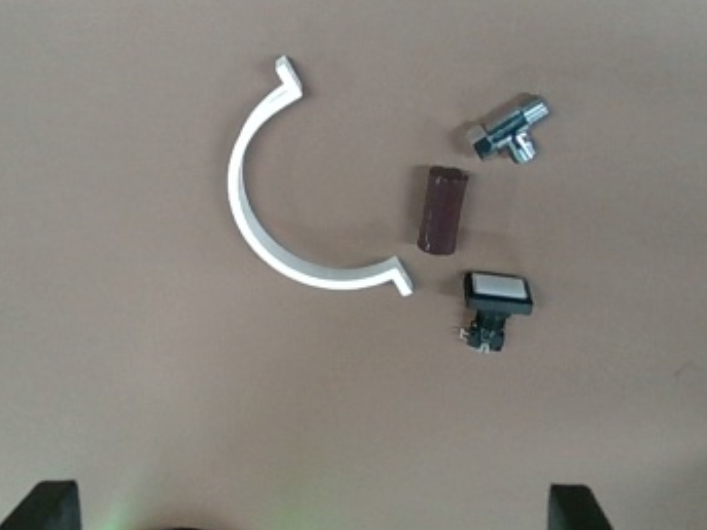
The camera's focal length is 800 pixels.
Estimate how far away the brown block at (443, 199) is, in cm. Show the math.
Real size ≈ 6.6 cm
Edge pixels: (433, 254), (449, 167)
Apparent size = √((449 - 433)² + (254 - 167)²) = 88 px
Depth = focal length × real size / apparent size = 800 × 6.6 / 88 = 60.0 cm
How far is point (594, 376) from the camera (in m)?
0.664
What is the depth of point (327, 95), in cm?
57.5
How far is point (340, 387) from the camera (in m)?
0.668
